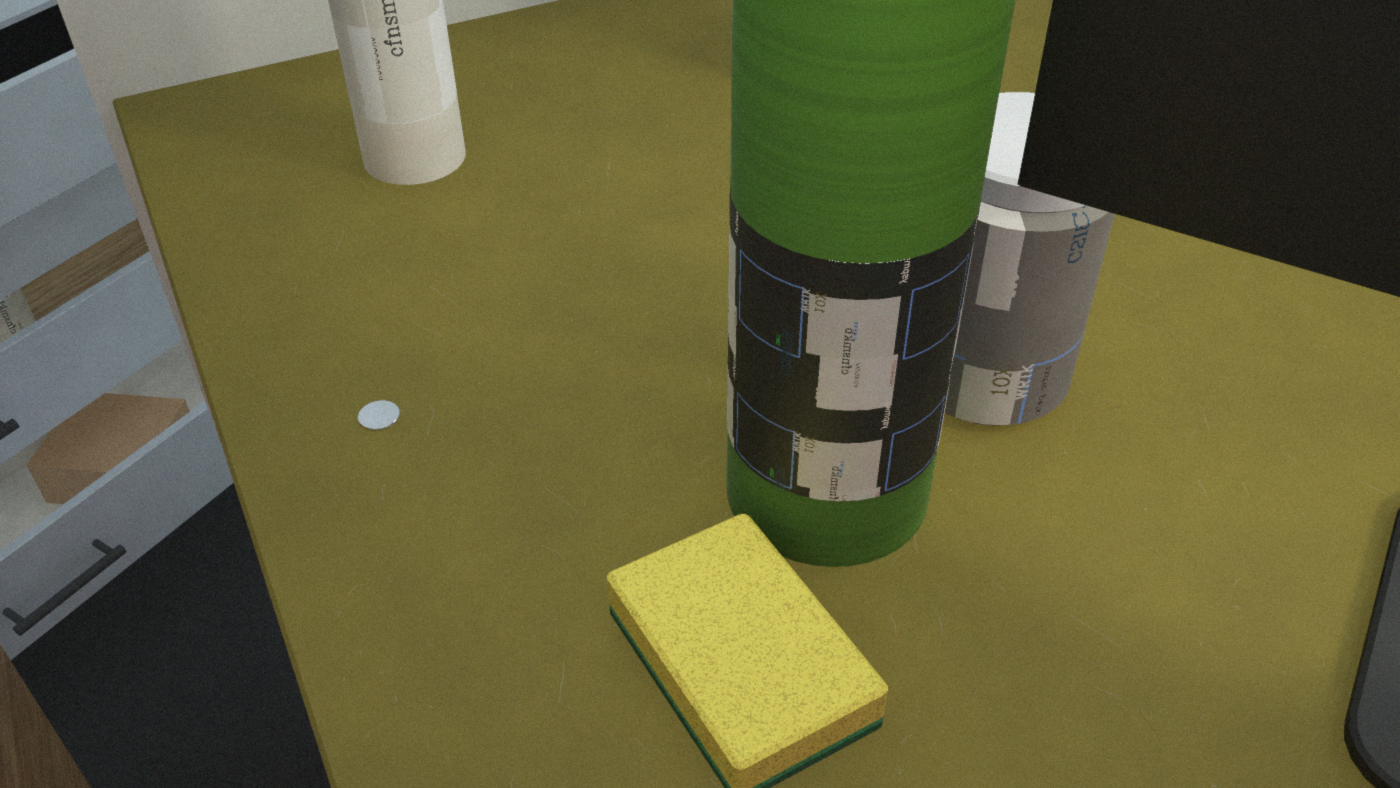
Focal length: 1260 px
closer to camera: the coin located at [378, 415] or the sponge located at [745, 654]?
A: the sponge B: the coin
A: the sponge
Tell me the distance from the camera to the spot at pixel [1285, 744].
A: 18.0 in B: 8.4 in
A: 18.0 in
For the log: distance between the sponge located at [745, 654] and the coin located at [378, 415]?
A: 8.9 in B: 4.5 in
A: 8.9 in
